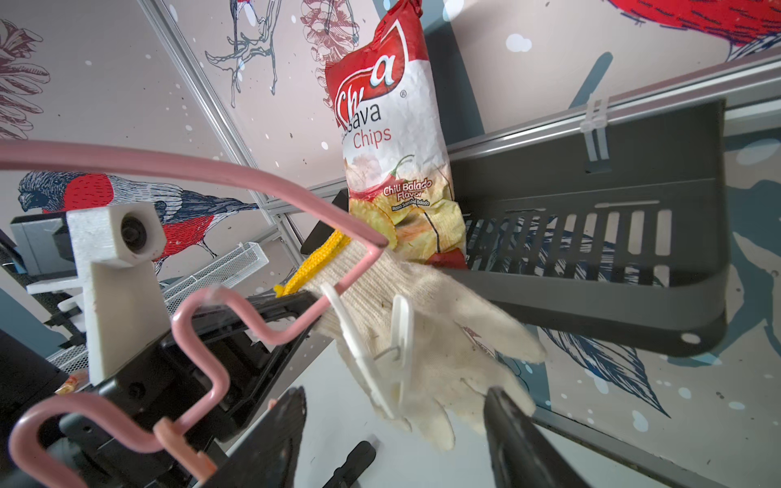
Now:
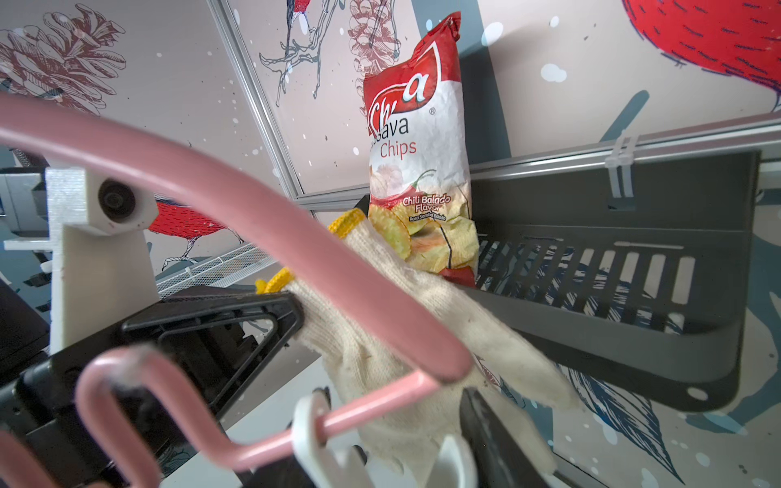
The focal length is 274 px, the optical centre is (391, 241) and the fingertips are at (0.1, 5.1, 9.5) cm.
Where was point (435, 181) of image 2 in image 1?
[415, 167]
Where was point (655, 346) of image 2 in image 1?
[647, 300]
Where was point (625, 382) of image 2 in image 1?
[625, 340]
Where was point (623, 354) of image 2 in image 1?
[618, 312]
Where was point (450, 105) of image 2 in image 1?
[420, 85]
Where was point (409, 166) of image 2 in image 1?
[386, 154]
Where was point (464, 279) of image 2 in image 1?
[454, 262]
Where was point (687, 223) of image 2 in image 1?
[661, 178]
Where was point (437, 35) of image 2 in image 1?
[398, 12]
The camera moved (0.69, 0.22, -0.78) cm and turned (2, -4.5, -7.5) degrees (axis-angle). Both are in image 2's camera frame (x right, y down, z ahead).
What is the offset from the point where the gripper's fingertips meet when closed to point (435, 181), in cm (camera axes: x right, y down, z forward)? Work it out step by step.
Same point in image 1: (415, 167)
Lens distortion: small, but non-square pixels can throw off triangulation
Depth: about 25.2 cm
Right of the camera: about 4.0 cm
Down from the camera: about -5.1 cm
Offset = (right, down, depth) - fingertips = (4.0, -5.1, 25.2) - (0.1, 5.1, 9.5) = (3.9, -10.2, 15.7) cm
Between the fingers? no
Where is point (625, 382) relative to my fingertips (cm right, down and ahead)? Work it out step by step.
Same point in image 1: (625, 340)
Lens distortion: small
Without the rotation = (625, 340) rotated by (-2, 4.5, 7.5) degrees = (652, 393)
Parallax in x = 652 - 625 = 27 px
Pixels from centre = 652 - 391 = 261 px
Depth = (focal length * move right - pixels from centre * move ahead) / parallax = (274 * 0.69 - 261 * (-0.78)) / 27 = (189.06 - (-203.58)) / 27 = 392.64 / 27 = 14.5 cm
Right of the camera: about 12.4 cm
Down from the camera: about 7.1 cm
Offset = (right, down, depth) - fingertips = (12.4, 7.1, 14.5) - (0.1, 5.1, 9.5) = (12.3, 2.0, 5.0) cm
Between the fingers? no
